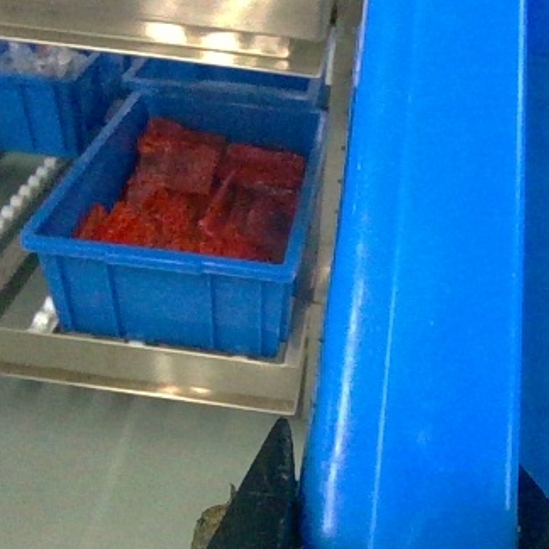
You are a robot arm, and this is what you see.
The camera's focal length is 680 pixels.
Check whether the big blue crate at pixel column 129, row 292 measures more than 20 centimetres from side to side.
Options: Yes | No
Answer:
Yes
what is distance of the big blue crate at pixel column 129, row 292 to the camera
Options: 149 centimetres | 87 centimetres
Answer:
87 centimetres
